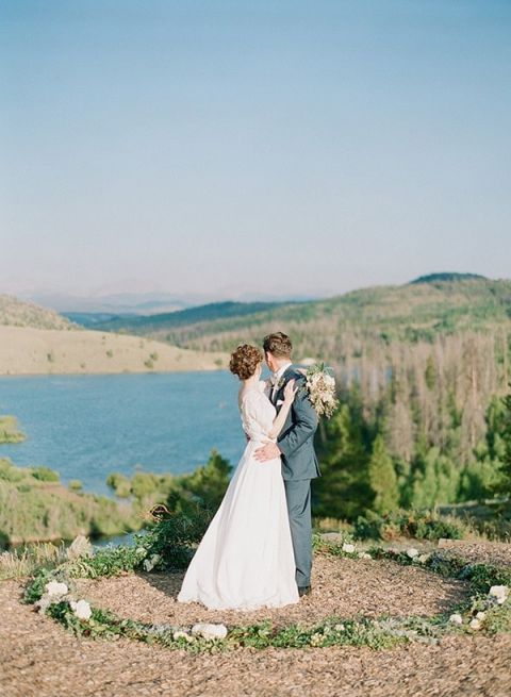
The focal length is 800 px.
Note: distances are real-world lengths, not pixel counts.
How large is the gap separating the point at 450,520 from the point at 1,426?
29753 millimetres

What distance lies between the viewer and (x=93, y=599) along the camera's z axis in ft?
28.6

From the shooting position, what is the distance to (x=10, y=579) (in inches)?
372

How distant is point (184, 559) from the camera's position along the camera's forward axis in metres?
10.2

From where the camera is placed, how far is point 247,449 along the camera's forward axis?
8500 millimetres

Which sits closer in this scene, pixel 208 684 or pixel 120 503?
pixel 208 684

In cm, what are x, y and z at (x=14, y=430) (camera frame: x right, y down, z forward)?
(-1233, 419, 4106)

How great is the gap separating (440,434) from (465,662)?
67.1m

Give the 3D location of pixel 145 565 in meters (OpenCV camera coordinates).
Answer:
(-1.35, 2.67, 9.86)

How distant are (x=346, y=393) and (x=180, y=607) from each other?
226ft

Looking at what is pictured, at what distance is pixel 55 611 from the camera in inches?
312

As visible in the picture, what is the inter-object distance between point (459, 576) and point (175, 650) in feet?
12.8

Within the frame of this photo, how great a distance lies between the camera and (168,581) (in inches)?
376

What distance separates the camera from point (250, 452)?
8445 mm

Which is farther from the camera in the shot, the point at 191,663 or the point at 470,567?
the point at 470,567

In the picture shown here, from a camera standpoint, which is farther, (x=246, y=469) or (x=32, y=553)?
(x=32, y=553)

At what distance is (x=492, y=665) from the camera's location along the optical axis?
638 centimetres

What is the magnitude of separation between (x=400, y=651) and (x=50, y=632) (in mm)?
3183

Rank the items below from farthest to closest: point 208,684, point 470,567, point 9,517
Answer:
point 9,517 > point 470,567 > point 208,684

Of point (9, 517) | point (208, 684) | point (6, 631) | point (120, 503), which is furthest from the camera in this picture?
point (120, 503)

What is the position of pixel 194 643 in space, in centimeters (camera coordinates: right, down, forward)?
(-54, 258, 702)

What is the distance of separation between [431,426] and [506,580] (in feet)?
216

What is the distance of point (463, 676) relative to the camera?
20.5ft
